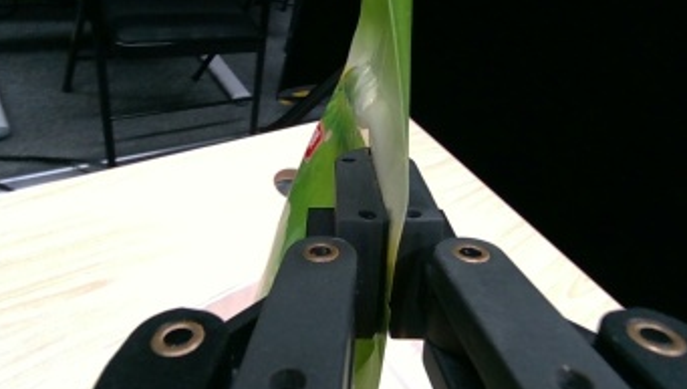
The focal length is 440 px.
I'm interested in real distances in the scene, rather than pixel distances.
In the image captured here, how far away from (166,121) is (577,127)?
3.842 feet

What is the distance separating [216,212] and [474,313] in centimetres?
37.9

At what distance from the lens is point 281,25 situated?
84.17 inches

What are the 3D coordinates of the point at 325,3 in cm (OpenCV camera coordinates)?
(-5.2, -54.9, 124.0)

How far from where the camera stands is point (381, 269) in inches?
3.42

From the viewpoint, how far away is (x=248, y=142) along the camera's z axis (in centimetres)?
50.2

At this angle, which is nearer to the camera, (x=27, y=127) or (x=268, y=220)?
(x=268, y=220)

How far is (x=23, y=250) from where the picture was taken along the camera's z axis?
0.331 metres

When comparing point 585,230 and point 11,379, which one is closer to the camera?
point 11,379

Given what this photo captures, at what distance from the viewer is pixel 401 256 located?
86 millimetres

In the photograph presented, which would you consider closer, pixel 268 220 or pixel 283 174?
pixel 268 220

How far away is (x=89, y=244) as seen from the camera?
0.352 m

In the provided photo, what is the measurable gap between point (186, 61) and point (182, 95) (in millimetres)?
234

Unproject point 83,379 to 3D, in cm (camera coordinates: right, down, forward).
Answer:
(-17.0, 12.1, 28.5)

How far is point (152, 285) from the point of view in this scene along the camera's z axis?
1.129 ft

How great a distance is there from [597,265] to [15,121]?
151.6 centimetres

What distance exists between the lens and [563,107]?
2.675 ft
